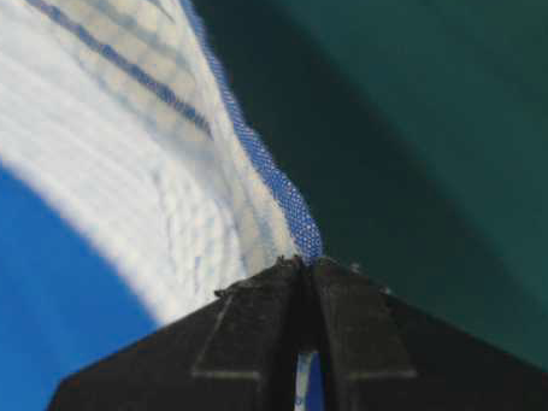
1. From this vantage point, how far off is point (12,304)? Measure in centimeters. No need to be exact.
around 44 centimeters
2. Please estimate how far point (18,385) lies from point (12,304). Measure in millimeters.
around 48 millimeters
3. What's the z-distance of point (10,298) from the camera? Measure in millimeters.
around 441 millimeters
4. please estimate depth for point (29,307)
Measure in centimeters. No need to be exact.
around 44 centimeters
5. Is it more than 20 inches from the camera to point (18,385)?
no
